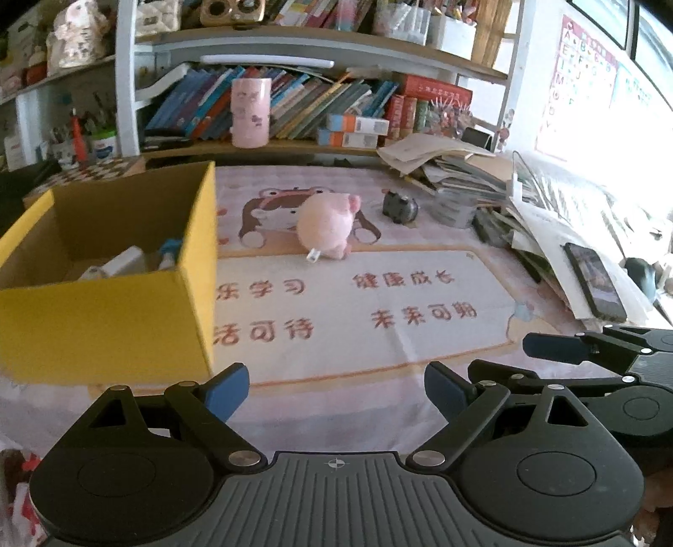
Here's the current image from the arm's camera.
Query: Before I do anything, I need to know how wide the small dark grey figurine is. Measure in millimetres.
Result: 62 mm
Query: Estimate the distance that separates the glossy printed mat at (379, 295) and the small dark grey figurine at (400, 207). Measure in millimetres.
Result: 198 mm
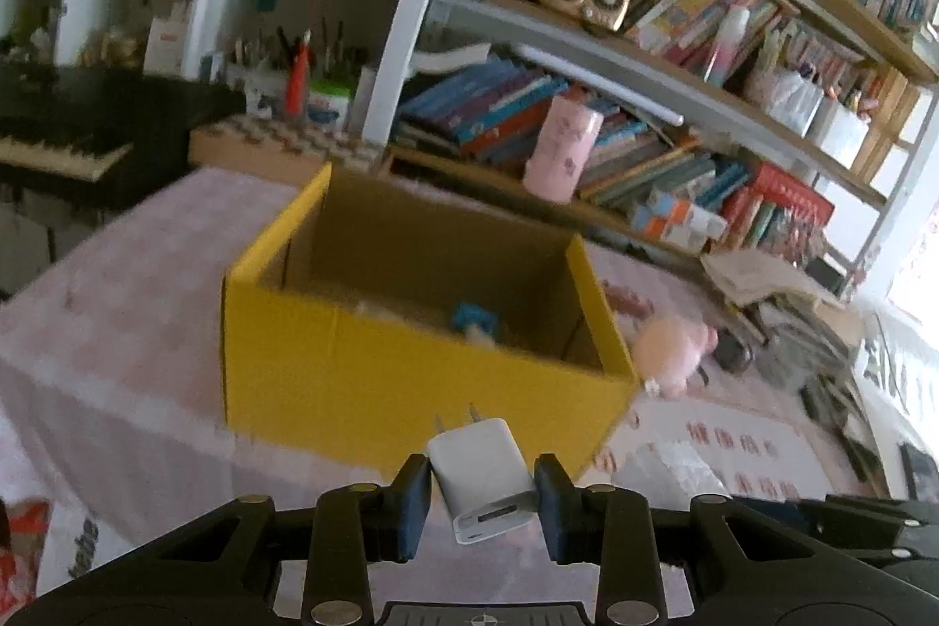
Query: Before I do anything, I need to know how wide the small white plug adapter is. Measure in millimetres.
Result: 24 mm
Query: Estimate the distance that separates the small white plug adapter at (481, 479) and the yellow cardboard box at (377, 378). Measure in millimetres.
Result: 151 mm
